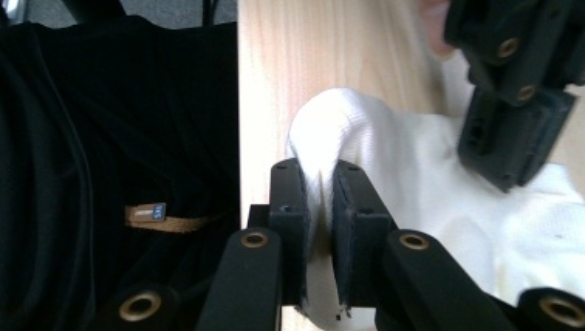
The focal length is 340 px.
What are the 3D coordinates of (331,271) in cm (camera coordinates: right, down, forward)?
(1.1, 2.9, 9.4)

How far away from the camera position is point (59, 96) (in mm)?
237

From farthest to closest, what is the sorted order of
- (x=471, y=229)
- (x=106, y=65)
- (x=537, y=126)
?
(x=106, y=65)
(x=471, y=229)
(x=537, y=126)

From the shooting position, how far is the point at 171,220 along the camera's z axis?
252 mm

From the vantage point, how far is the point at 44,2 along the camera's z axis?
40.74 inches

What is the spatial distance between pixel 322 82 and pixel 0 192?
7.67 inches

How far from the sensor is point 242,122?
0.577 feet

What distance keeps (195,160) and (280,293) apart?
0.22m

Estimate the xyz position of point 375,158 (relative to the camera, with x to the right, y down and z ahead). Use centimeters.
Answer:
(2.8, -0.2, 11.4)

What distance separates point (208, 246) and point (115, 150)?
103 mm

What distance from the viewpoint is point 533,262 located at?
0.408 feet

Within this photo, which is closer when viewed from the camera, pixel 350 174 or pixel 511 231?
pixel 350 174

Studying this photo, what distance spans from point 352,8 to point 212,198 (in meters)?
0.17

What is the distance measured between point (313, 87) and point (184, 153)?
13.5 centimetres

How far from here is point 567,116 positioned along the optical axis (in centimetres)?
11.8

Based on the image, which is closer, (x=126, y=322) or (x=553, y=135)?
(x=126, y=322)

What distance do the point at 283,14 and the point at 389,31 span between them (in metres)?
0.06

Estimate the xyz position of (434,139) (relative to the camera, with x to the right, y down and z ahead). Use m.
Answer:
(0.067, -0.012, 0.161)

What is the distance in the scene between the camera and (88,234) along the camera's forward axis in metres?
0.22

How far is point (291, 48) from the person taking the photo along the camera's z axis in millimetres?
185

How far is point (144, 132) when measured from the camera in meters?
0.26

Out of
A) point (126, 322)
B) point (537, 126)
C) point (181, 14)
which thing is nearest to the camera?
point (126, 322)

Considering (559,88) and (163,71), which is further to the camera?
(163,71)
